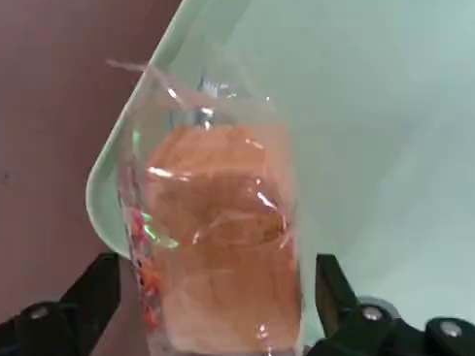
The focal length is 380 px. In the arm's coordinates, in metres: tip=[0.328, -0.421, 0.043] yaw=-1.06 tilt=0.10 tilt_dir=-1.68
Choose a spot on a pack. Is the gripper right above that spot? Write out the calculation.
Pack: pixel (214, 238)
Spot straight below the gripper: (219, 263)
Error right in the picture ≈ -0.002 m
Error up in the picture ≈ 0.022 m
Picture right, in the arm's axes = (cos(yaw), sin(yaw)) = (cos(-1.06), sin(-1.06)) = (0.489, -0.872)
Picture up, in the arm's axes = (-sin(yaw), cos(yaw)) = (0.872, 0.489)
Move = error right * picture right + error up * picture up = -0.002 * (0.489, -0.872) + 0.022 * (0.872, 0.489) = (0.018, 0.013) m
Goal = tip + move = (0.328, -0.421) + (0.018, 0.013) = (0.346, -0.408) m
Distance to move = sqrt(0.018^2 + 0.013^2) = 0.022 m
Lined up (within 0.02 m)? 0.022 >= 0.02, so no
